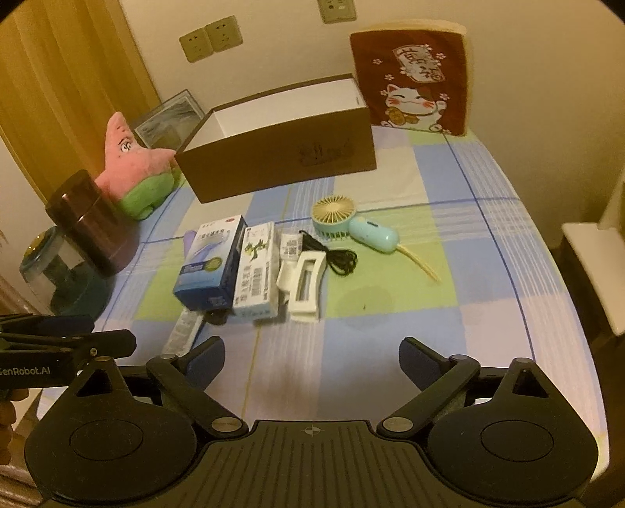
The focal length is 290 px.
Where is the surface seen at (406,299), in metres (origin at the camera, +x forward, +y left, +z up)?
(0.315, -0.105, -0.033)

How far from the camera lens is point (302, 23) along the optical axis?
538mm

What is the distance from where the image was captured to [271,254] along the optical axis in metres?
0.329

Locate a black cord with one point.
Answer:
(339, 258)

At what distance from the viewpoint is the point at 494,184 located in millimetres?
397

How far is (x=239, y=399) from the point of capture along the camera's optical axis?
28.1 cm

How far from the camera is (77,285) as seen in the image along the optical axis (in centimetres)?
36.0

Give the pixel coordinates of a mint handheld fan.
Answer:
(351, 225)

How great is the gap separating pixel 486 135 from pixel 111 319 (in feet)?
3.451

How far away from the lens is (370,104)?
1.810ft

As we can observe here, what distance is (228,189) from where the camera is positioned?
1.701 ft

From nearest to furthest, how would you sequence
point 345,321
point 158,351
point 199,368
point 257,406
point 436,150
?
point 199,368 < point 257,406 < point 345,321 < point 158,351 < point 436,150

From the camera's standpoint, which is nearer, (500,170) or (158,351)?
(158,351)

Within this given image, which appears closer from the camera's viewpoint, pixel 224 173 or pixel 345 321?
pixel 345 321

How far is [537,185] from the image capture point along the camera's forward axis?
80.1 centimetres

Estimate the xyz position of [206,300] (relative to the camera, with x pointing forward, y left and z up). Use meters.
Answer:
(0.310, 0.118, -0.034)

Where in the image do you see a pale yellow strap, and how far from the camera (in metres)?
(420, 263), 0.337 metres

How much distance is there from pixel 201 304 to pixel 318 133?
31.1 cm

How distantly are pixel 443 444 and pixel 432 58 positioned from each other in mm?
583

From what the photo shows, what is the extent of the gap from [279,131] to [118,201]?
37.2 centimetres
